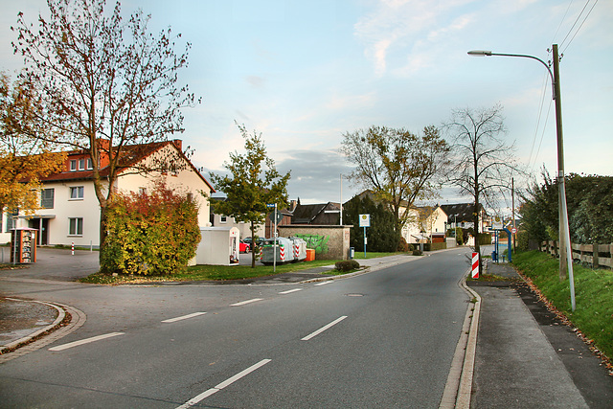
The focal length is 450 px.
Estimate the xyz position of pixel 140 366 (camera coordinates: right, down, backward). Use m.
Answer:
(-2.23, 2.17, -6.01)

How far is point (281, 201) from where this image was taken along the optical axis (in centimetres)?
2312

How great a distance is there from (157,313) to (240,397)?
6.11 m

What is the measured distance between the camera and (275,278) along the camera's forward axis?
752 inches

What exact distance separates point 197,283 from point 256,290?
3.21 m

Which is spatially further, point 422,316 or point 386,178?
point 386,178

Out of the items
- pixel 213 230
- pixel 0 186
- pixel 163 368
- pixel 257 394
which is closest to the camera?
pixel 257 394

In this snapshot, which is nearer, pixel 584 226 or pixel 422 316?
pixel 422 316

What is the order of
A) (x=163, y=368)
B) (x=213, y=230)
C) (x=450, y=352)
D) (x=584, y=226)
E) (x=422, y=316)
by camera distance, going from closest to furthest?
(x=163, y=368) < (x=450, y=352) < (x=422, y=316) < (x=584, y=226) < (x=213, y=230)

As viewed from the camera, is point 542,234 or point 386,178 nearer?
point 542,234

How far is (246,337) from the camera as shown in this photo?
25.6 ft

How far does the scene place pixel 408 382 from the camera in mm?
5492

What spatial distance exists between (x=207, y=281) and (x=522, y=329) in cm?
1212

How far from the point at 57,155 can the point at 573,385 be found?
2493 cm

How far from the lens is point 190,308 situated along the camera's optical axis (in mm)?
11031

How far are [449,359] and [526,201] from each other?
22.9 m

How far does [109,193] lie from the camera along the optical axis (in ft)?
60.3

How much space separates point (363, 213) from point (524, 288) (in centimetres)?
3801

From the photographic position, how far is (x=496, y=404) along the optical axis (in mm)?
4816

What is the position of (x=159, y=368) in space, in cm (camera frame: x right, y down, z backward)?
(-195, 217, -592)

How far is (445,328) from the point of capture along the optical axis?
9047mm

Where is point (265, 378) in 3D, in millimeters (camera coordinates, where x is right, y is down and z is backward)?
(-501, 2144, -5500)

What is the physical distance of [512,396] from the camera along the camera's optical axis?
16.6 feet
